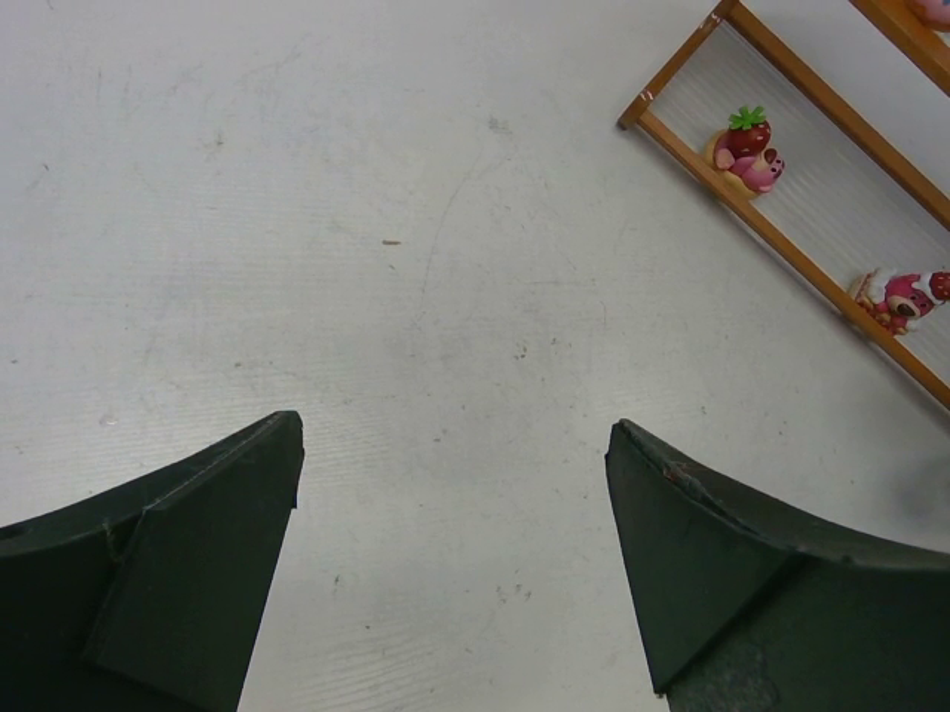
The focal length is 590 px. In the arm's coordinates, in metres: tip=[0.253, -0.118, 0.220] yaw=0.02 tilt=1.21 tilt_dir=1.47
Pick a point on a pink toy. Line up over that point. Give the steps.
Pink toy: at (895, 300)
Spot straight below the gripper: (360, 492)
Offset right in the image ~ 0.392 m
Offset up in the image ~ 0.153 m
Image right, in the arm's axes = (cos(yaw), sin(yaw)) = (cos(0.02), sin(0.02)) = (1.000, 0.020)
Image up, in the arm's axes = (-sin(yaw), cos(yaw)) = (-0.020, 1.000)
Move = offset right * image right + offset up * image up = 0.392 * (1.000, 0.020) + 0.153 * (-0.020, 1.000) = (0.389, 0.161) m
New position = tip + move = (0.253, -0.118) + (0.389, 0.161) = (0.642, 0.043) m
Length of the move = sqrt(0.389**2 + 0.161**2) = 0.421 m
Lined up before moving (within 0.02 m)? 0.421 >= 0.02, so no
